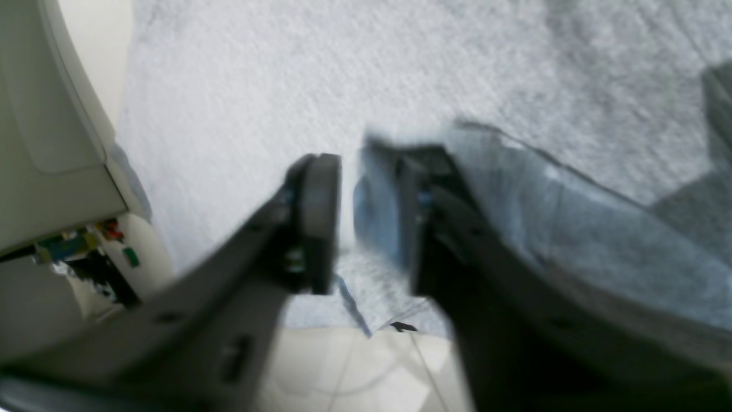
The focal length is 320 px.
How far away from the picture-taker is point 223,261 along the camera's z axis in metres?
0.069

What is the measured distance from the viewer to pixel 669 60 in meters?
0.098

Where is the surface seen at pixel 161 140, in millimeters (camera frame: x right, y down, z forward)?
(-244, -78, 378)

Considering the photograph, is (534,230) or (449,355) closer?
(534,230)

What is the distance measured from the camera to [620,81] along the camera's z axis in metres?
0.107

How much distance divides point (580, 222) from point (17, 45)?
85.4 centimetres

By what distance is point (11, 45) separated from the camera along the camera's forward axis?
537mm

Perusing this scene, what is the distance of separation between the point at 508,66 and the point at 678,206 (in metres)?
0.077

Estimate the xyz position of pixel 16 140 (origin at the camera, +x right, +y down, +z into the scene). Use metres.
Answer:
(-0.611, -0.115, 0.544)

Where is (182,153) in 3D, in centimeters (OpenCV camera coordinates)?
(-20.3, -5.8, 35.3)

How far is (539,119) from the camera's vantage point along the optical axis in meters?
0.125

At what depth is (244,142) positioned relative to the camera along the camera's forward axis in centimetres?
26.7

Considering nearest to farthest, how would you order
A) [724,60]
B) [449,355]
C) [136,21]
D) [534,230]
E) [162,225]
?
1. [724,60]
2. [534,230]
3. [449,355]
4. [136,21]
5. [162,225]

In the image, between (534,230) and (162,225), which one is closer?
(534,230)

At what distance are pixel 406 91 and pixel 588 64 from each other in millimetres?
74

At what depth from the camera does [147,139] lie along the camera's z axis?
16.06 inches

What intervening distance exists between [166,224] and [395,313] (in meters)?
0.423

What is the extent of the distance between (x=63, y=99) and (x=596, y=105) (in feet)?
2.672

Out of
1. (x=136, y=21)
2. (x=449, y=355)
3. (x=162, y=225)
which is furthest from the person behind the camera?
(x=162, y=225)

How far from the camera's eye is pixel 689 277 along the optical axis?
0.347ft

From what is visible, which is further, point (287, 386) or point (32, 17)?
point (32, 17)

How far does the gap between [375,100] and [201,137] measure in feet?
0.720

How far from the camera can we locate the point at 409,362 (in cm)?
22.8
